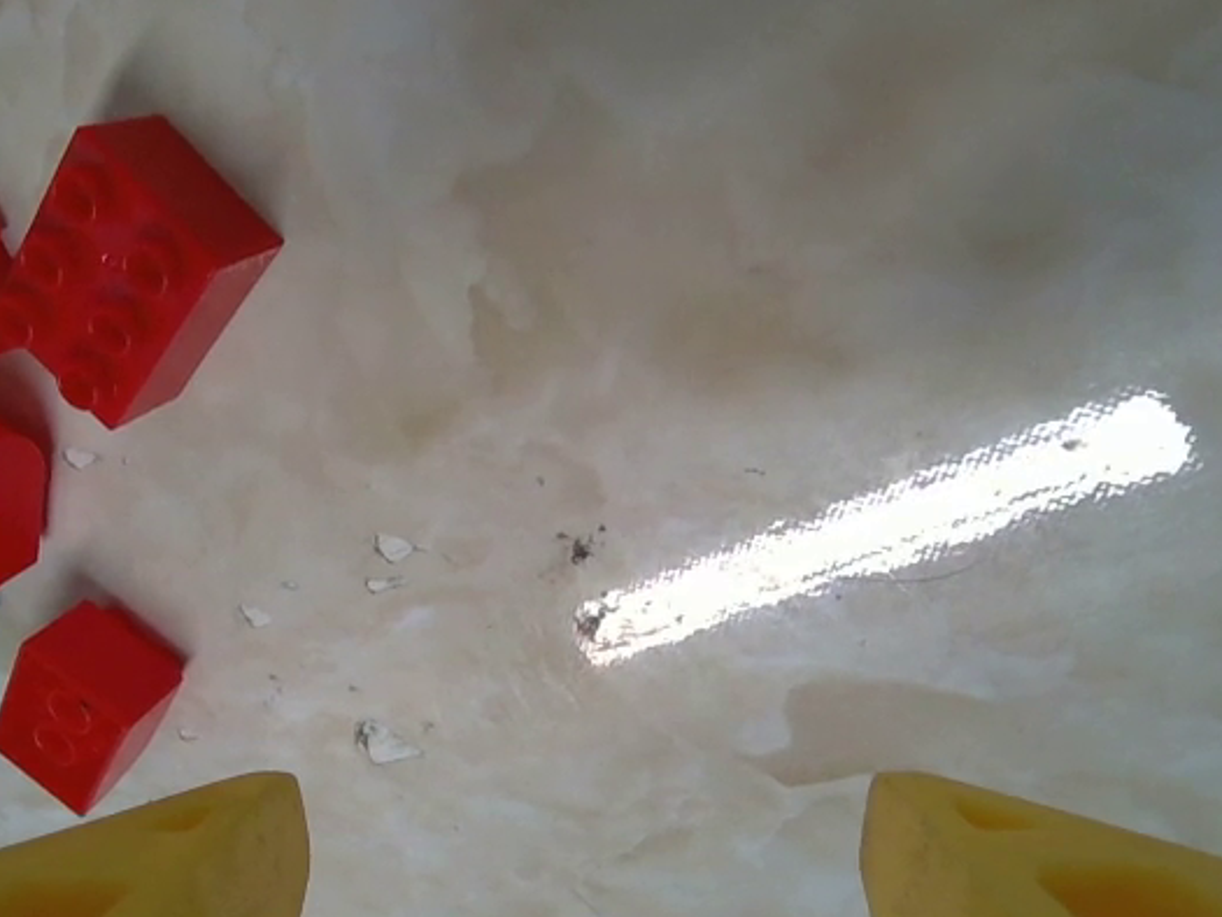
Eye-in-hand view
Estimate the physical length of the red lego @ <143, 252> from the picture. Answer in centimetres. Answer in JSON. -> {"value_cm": 5.0}
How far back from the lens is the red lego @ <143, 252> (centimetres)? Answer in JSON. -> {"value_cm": 14.9}
